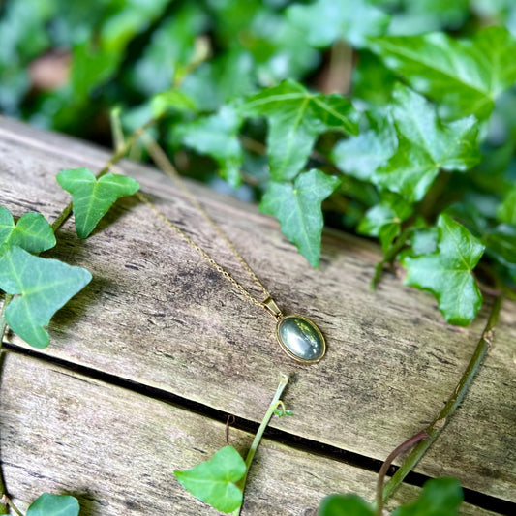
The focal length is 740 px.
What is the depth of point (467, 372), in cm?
21.8
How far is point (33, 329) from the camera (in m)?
0.198
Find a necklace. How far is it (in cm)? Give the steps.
Position in the image: (286, 325)
Edge pixels: (142, 136), (317, 360)
Apparent span = √((317 - 142)² + (360 - 136)²) = 284 px
Actual span ≈ 8.3 cm
Distance from the camera = focal length × actual span / apparent span = 740 × 8.3 / 284 = 21.6 cm
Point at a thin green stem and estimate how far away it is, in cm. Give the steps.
Position in the image: (450, 403)
Edge pixels: (384, 500), (500, 296)
Apparent span = √((500 - 384)² + (500 - 296)²) = 235 px
Actual span ≈ 6.7 cm
Distance from the camera = focal length × actual span / apparent span = 740 × 6.7 / 235 = 21.1 cm
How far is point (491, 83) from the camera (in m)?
0.258
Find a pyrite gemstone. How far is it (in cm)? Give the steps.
Position in the image: (300, 339)
Edge pixels: (281, 319), (320, 358)
Apparent span = √((320 - 281)² + (358 - 319)²) = 55 px
Actual span ≈ 1.6 cm
Distance from the camera = focal length × actual span / apparent span = 740 × 1.6 / 55 = 21.5 cm
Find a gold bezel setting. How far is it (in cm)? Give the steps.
Position in the image: (293, 354)
Edge pixels: (278, 320), (321, 358)
Apparent span = √((321 - 278)² + (358 - 320)²) = 57 px
Actual span ≈ 1.7 cm
Distance from the camera = focal length × actual span / apparent span = 740 × 1.7 / 57 = 22.1 cm
